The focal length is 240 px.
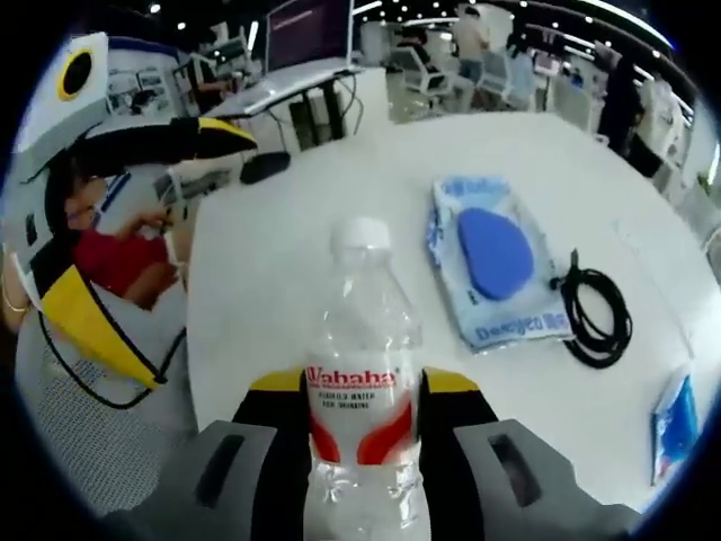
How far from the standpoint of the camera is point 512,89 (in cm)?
158.0

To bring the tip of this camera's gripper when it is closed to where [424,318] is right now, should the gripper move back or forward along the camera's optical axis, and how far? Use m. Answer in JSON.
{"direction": "forward", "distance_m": 0.060}

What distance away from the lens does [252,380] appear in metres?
0.168

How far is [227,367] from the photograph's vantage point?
0.577ft

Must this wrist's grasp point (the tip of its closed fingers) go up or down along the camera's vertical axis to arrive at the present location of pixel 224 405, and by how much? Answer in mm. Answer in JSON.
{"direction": "down", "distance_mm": 64}

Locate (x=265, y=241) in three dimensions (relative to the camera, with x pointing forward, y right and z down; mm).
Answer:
(270, -120, -29)

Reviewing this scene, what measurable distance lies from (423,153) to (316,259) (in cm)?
26.0

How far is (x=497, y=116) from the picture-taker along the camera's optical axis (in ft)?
1.614

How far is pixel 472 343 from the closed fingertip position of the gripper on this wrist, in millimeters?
67

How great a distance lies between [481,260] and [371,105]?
6.031 ft

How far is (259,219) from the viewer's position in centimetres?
30.1

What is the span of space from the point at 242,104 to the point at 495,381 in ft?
1.745

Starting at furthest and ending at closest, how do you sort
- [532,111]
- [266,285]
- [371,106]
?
[532,111] > [371,106] > [266,285]

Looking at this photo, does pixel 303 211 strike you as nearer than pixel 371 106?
Yes

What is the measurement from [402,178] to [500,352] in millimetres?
252

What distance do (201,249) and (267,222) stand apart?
0.112 m

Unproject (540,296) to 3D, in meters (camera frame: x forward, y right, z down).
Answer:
(0.173, 0.159, 0.028)

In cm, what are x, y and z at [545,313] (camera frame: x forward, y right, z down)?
(15.3, 14.9, 3.9)

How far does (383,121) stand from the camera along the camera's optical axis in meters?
1.689

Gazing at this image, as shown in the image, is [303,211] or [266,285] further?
[303,211]

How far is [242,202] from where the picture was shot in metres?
0.337

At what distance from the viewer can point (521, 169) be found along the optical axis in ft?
1.028

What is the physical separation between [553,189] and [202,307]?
51.2cm

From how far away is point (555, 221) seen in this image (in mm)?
236

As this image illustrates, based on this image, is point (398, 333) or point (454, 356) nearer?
point (398, 333)

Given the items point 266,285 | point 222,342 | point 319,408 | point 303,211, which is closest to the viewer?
point 319,408

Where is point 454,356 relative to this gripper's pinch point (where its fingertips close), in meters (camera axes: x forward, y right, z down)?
(0.036, 0.057, 0.014)
